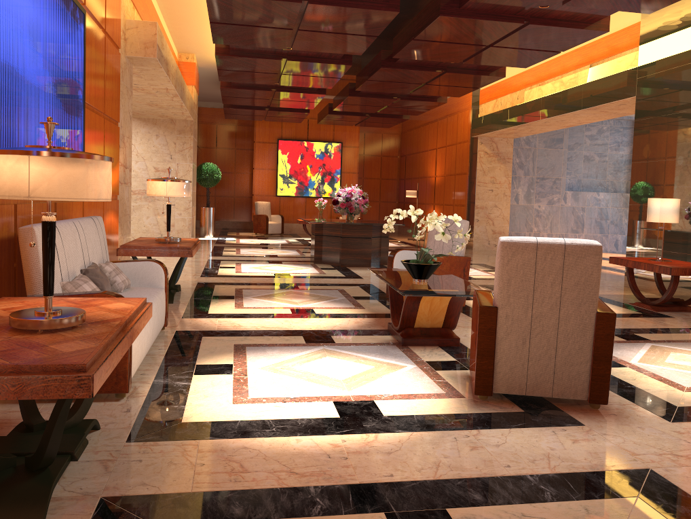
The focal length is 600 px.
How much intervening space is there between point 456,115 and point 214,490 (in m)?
14.5

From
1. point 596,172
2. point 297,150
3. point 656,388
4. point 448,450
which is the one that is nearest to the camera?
point 448,450

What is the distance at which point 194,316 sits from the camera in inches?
220

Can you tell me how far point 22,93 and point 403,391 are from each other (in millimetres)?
2841

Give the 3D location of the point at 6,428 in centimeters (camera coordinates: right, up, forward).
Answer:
(-161, -80, 289)

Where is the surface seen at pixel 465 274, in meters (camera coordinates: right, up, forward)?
(1.27, -0.16, 6.37)

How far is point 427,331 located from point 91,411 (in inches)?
104

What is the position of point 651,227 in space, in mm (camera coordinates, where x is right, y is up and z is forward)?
(4166, 431, 8178)

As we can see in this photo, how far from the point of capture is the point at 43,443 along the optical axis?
219 centimetres

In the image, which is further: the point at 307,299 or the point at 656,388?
the point at 307,299

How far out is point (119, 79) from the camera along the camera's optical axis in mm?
6479

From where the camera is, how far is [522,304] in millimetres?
3348

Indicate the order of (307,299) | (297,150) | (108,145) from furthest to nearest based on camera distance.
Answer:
(297,150) > (307,299) > (108,145)

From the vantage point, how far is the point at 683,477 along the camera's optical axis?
2612 mm

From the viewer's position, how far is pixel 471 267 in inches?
421

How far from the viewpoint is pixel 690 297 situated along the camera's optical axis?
677cm

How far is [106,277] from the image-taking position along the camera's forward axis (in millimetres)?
4126

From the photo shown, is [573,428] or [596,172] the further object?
[596,172]

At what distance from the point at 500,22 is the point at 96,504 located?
6.64 metres

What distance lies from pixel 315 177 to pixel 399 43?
9.96m

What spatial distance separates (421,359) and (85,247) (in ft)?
8.08

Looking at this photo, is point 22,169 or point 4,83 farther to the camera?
point 4,83

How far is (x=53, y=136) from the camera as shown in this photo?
4083 mm
